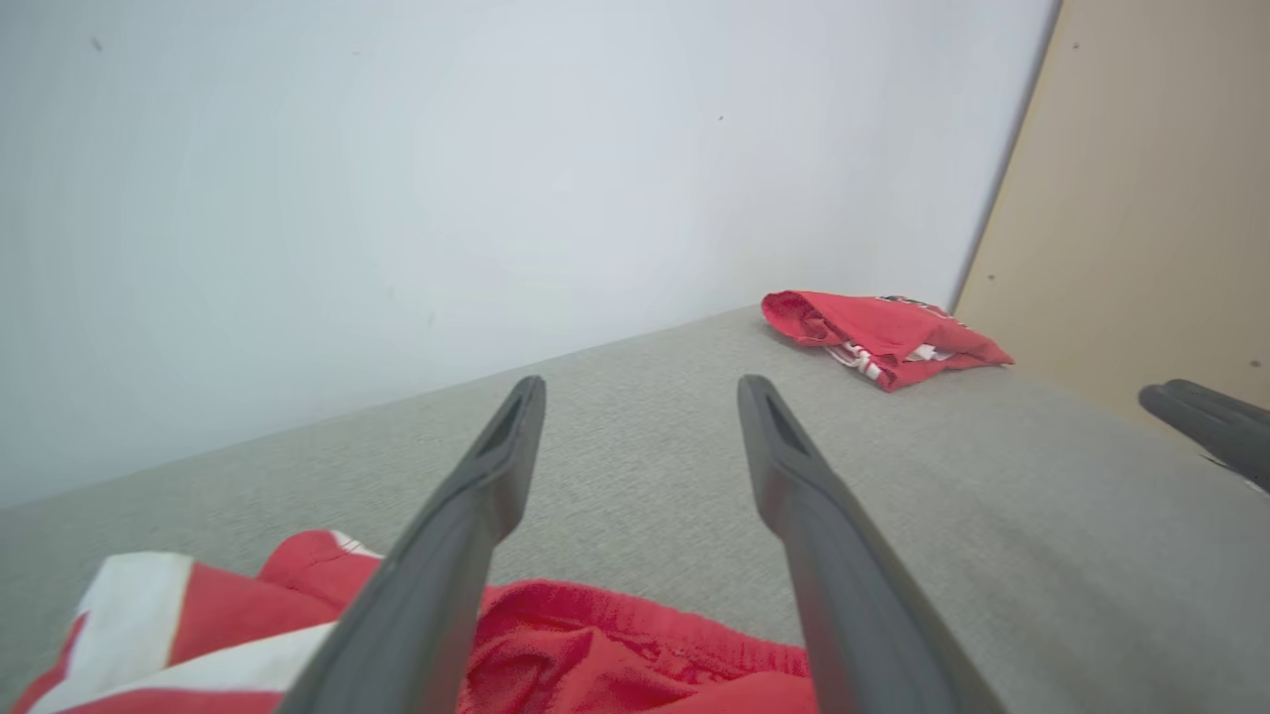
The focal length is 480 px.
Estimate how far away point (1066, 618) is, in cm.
23.0
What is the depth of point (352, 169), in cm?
41.4
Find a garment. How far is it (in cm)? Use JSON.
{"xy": [595, 654], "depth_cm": 15.5}
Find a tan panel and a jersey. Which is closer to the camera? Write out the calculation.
Tan panel: pixel (1150, 198), depth ≈ 82.8 cm
Jersey: pixel (883, 332), depth ≈ 43.0 cm
Depths: 43.0 < 82.8
Closer: jersey
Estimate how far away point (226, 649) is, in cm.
14.5
